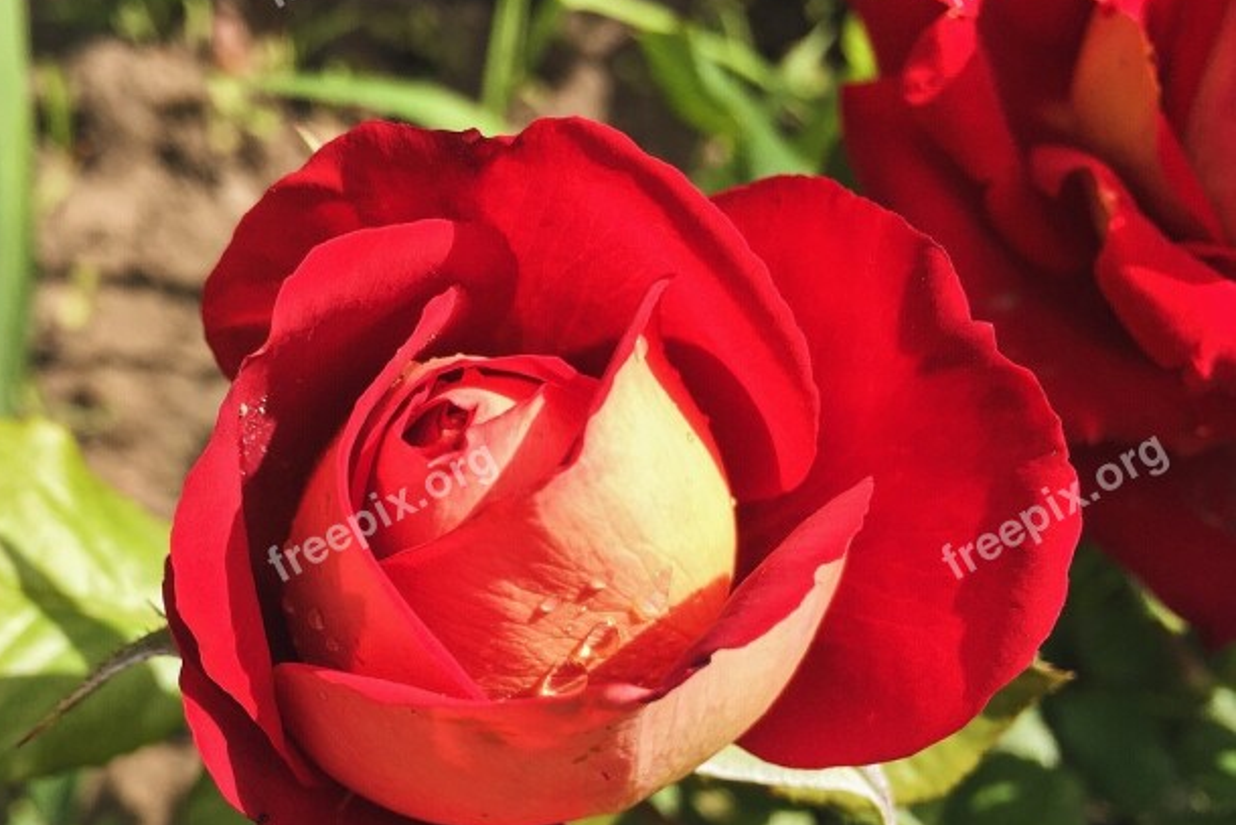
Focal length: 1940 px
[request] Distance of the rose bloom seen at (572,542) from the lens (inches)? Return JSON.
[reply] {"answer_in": 6.8}
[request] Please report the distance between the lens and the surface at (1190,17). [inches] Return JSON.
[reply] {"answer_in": 8.2}
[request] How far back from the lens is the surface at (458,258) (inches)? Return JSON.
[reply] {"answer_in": 7.3}
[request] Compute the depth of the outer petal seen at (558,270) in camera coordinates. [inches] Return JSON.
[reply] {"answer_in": 7.4}
